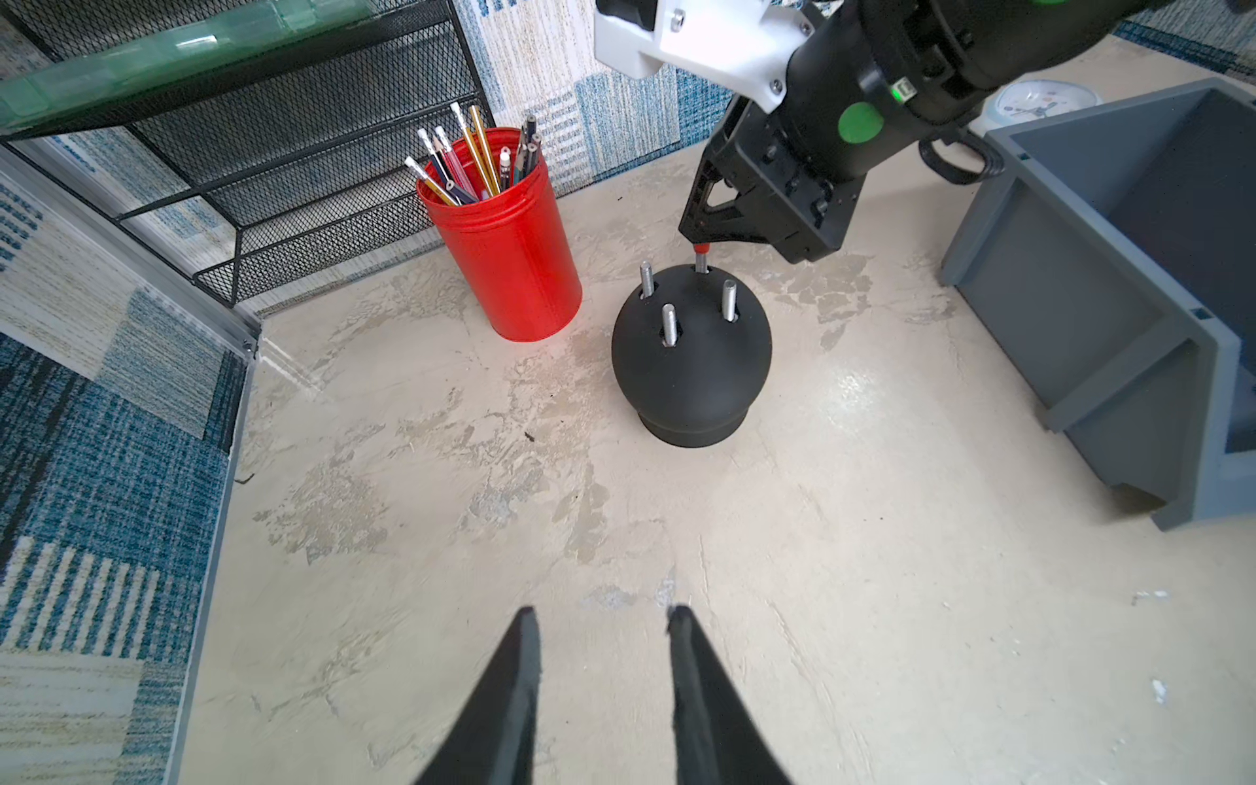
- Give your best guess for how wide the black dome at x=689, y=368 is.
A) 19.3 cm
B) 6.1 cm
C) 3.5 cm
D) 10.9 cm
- D) 10.9 cm
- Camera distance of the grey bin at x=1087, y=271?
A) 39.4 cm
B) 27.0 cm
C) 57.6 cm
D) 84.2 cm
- B) 27.0 cm
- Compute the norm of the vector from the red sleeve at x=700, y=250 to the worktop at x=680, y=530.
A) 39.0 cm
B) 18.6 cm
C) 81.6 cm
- B) 18.6 cm
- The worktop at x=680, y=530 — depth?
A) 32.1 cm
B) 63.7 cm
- A) 32.1 cm
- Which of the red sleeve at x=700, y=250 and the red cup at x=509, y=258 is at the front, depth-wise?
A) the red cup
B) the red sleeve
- B) the red sleeve
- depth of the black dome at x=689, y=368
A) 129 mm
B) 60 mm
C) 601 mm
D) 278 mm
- D) 278 mm
